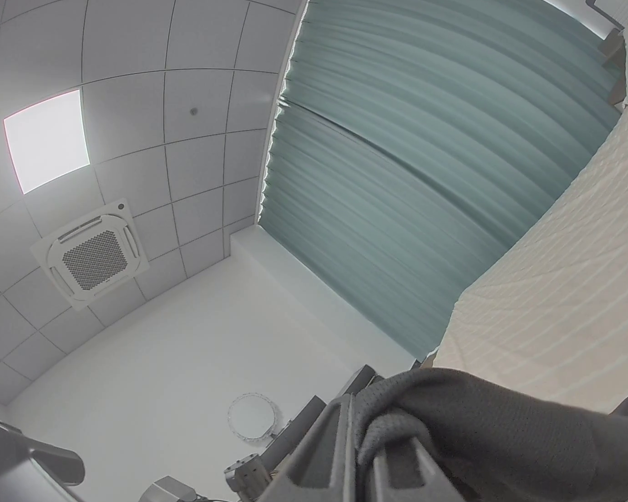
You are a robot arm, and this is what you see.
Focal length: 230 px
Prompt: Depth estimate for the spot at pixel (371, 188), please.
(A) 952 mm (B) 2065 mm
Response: B

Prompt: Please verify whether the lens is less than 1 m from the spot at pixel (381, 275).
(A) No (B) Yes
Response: A

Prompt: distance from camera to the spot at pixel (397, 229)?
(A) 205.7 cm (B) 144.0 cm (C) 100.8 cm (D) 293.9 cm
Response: A

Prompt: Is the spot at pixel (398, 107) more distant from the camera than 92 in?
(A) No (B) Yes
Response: A

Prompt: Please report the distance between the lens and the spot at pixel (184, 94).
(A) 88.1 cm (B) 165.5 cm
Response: B

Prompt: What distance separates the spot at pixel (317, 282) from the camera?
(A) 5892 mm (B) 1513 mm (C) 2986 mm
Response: C

